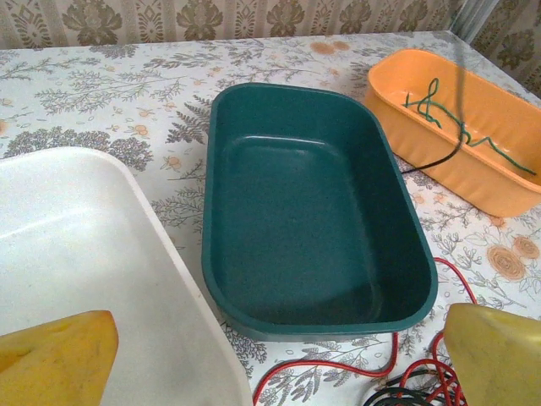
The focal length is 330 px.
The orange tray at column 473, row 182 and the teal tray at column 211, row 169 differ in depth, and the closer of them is the teal tray.
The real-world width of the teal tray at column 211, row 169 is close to 16.3 cm.
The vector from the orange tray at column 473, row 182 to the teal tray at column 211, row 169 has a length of 27.8 cm.
